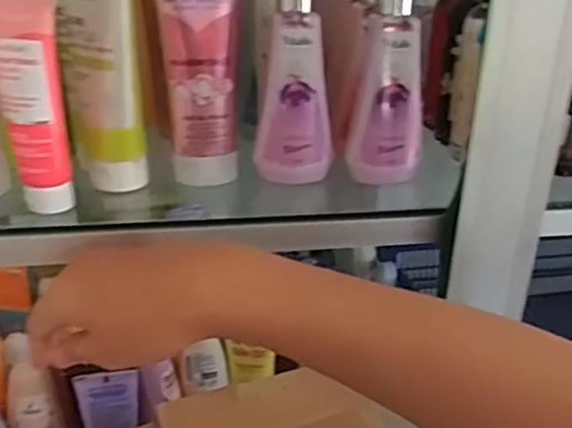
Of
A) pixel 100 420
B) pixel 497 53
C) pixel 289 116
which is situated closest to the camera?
pixel 497 53

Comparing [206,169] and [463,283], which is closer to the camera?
[463,283]

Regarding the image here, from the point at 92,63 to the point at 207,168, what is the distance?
0.326 ft

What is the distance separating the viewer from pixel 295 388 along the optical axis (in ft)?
1.42

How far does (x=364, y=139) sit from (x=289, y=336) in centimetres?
20.5

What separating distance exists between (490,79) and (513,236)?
10.6 centimetres

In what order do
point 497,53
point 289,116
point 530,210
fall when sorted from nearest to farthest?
point 497,53, point 530,210, point 289,116

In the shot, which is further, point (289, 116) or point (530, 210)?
point (289, 116)

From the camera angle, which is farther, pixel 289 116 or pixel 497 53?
pixel 289 116

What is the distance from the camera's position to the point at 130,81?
457 millimetres

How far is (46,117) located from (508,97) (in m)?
0.28

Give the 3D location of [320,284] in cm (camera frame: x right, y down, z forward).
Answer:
(1.7, 3.5, 32.6)

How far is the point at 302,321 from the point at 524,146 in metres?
0.19

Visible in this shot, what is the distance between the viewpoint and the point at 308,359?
0.33 meters

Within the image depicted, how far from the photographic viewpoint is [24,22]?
40.8 centimetres

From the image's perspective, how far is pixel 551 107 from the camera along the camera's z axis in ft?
1.33

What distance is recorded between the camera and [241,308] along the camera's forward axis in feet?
1.08

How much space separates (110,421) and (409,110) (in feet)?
1.10

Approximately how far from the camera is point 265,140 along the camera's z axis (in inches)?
19.11

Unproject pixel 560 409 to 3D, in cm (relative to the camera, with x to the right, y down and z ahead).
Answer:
(12.7, 9.0, 29.4)

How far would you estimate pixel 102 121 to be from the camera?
46.7 centimetres

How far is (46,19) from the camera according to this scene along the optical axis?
1.341 ft

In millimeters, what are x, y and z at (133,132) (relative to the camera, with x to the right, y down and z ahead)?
(-100, -53, 470)
